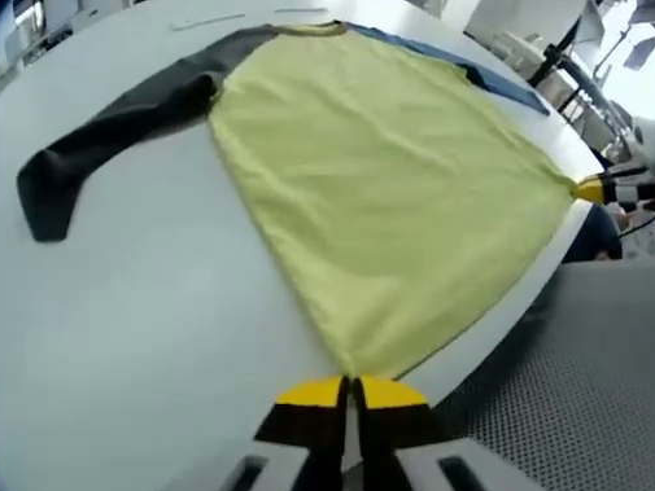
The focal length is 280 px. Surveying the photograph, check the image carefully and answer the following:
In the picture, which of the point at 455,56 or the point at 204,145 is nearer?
the point at 204,145

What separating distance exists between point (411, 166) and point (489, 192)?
0.259ft

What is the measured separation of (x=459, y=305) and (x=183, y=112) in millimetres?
257

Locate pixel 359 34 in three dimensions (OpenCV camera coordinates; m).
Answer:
(0.042, -0.331, 0.334)

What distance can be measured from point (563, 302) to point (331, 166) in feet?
0.75

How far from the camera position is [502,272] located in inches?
6.90

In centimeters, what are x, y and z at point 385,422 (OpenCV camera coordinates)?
(1.8, 5.8, 7.5)

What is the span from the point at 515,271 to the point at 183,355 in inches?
9.14

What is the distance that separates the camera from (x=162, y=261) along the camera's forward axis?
5.51 inches

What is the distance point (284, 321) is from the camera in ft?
0.45

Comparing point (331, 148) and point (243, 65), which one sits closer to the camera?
point (331, 148)

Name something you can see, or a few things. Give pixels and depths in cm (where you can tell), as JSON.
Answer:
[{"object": "yellow long-sleeved garment", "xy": [371, 179], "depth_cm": 18.9}, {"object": "white table", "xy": [105, 333]}]

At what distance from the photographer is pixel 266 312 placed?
13.8 cm

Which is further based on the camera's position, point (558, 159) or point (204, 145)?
point (558, 159)

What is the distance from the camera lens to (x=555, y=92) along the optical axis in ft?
4.55

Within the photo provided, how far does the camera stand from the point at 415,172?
0.660 ft

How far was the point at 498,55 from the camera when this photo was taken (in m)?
1.96

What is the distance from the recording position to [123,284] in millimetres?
129
